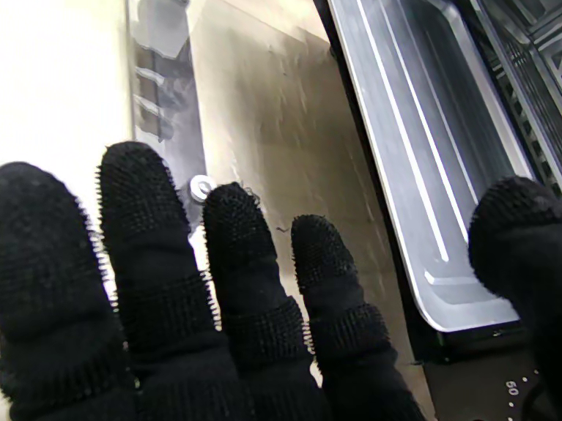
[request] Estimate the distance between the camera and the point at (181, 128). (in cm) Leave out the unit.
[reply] 18.6
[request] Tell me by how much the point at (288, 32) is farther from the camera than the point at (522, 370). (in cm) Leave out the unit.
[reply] 12.7
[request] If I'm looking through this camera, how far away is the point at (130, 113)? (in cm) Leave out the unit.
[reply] 17.7
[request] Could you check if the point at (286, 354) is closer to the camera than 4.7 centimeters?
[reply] No.
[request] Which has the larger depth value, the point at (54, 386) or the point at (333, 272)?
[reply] point at (333, 272)
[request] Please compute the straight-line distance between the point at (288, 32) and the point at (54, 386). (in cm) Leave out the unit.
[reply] 26.3
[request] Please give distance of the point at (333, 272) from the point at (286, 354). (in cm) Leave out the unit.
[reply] 2.4
